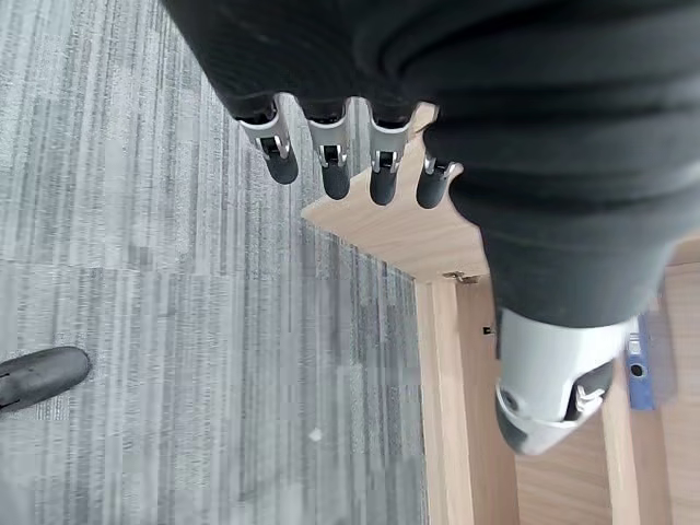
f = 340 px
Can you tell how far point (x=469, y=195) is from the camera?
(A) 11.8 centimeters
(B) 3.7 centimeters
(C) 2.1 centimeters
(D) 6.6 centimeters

D

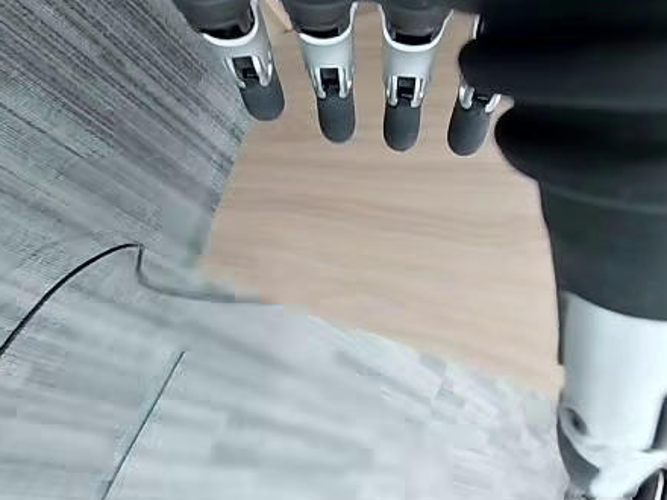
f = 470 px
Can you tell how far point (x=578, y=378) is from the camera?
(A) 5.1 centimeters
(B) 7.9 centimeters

B

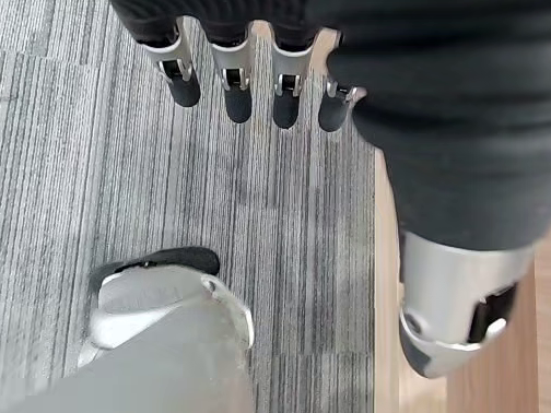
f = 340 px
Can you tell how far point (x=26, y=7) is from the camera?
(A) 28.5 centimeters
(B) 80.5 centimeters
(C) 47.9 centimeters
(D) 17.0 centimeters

C

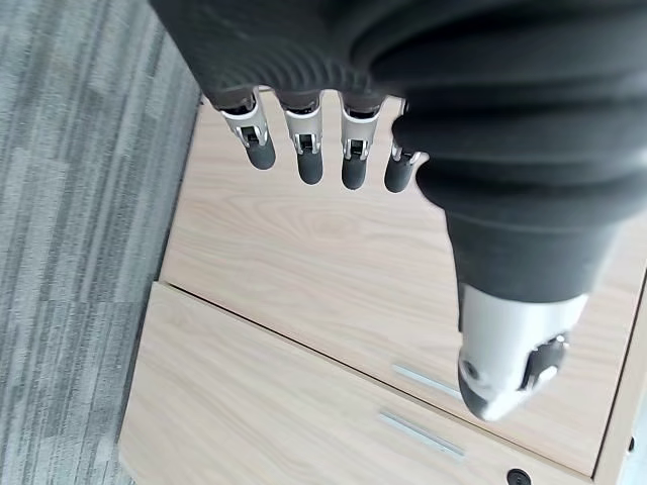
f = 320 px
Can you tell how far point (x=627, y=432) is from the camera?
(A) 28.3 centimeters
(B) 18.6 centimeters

A

